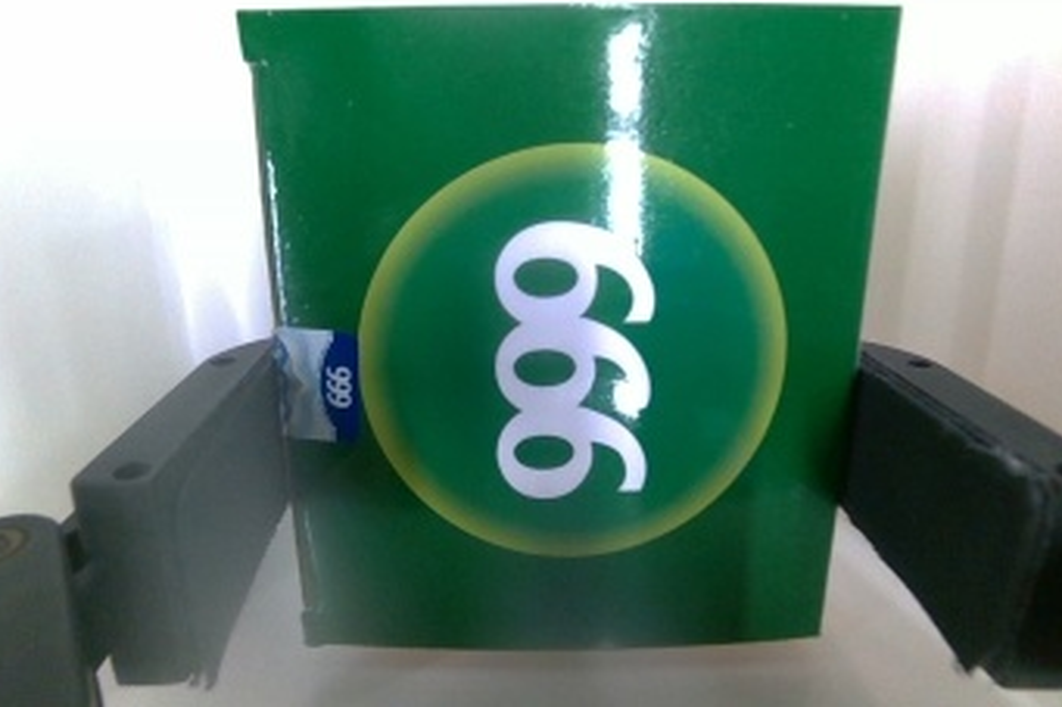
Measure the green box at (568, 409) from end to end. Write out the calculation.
True span ≈ 7.6 cm
Edge pixels: (568, 7), (568, 646)
Apparent span = 646 - 7 = 639 px
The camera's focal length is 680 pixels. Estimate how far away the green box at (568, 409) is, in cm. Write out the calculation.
Distance = focal length × true span / apparent span = 680 × 7.6 / 639 = 8.1 cm
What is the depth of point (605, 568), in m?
0.084
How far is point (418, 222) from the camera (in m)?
0.076
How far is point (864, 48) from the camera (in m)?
0.071
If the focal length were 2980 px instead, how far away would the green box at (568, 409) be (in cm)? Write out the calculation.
Distance = focal length × true span / apparent span = 2980 × 7.6 / 639 = 35.4 cm
